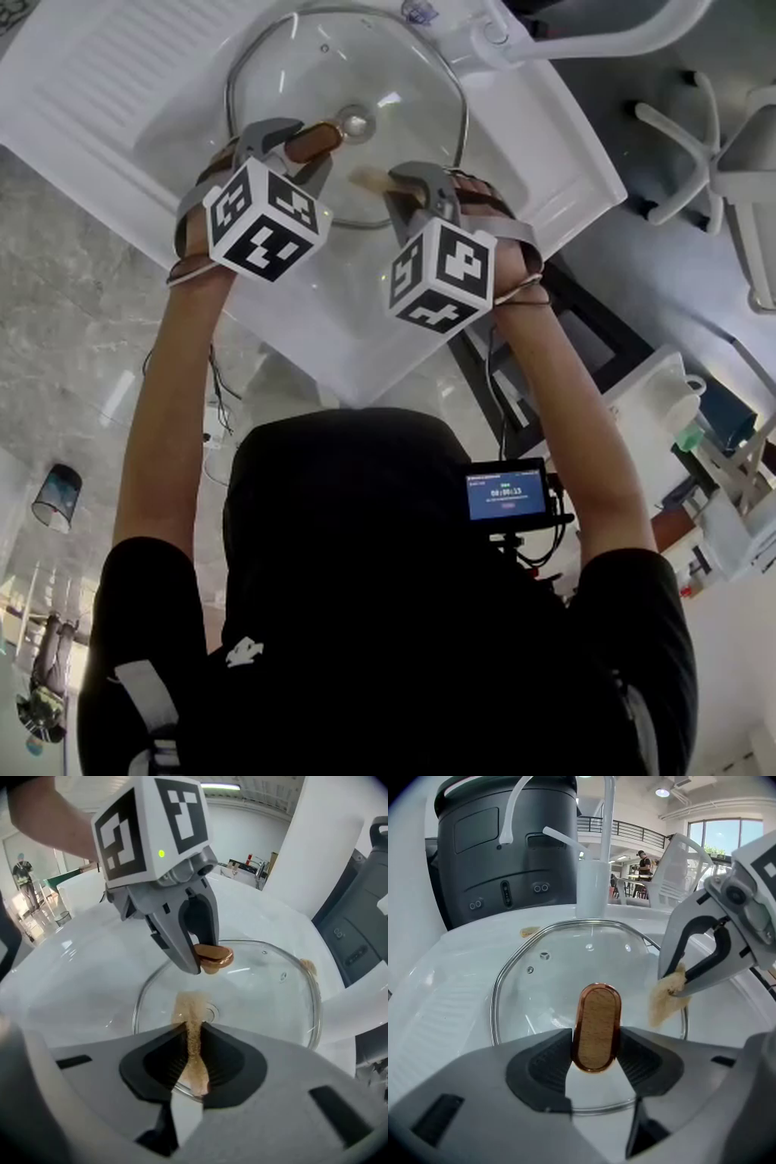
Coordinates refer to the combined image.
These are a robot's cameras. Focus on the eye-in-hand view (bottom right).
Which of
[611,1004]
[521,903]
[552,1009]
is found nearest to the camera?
[611,1004]

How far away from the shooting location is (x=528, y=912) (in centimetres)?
24.1

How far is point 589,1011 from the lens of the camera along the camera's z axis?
0.09m

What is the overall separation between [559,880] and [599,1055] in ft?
1.58

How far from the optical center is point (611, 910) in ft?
0.84

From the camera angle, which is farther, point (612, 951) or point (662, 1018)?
point (612, 951)

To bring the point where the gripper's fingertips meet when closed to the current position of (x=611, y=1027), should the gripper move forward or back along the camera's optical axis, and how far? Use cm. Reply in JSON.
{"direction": "back", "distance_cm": 1.9}

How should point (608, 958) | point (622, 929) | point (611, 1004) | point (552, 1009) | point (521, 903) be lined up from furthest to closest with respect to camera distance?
point (521, 903) → point (552, 1009) → point (608, 958) → point (622, 929) → point (611, 1004)

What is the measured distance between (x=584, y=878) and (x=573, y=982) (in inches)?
7.75

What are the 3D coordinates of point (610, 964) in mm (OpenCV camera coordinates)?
(57, -12, 223)

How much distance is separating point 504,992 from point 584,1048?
209 millimetres

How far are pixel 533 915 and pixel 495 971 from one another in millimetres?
148

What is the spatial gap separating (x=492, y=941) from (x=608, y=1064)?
0.28 m

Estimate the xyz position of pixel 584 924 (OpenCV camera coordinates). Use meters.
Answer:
(0.004, -0.080, 0.194)

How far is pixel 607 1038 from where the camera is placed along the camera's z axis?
87mm

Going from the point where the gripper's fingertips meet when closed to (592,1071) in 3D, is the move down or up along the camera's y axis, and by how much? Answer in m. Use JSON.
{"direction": "down", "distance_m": 0.039}

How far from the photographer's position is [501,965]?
199mm

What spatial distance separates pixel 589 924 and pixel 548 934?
0.243 feet

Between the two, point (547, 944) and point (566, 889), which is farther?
point (566, 889)

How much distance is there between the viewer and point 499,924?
0.752 ft

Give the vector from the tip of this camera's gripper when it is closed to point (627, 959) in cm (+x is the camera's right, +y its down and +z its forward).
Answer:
(7.2, -7.4, 10.6)

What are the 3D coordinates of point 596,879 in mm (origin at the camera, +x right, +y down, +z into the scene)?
(20, -137, 143)

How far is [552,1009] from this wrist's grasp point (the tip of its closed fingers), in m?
0.17

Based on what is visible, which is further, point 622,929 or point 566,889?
point 566,889

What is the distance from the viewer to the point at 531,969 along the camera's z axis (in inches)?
8.76

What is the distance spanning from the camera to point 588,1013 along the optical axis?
93 mm

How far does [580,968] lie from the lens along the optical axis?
0.23 m
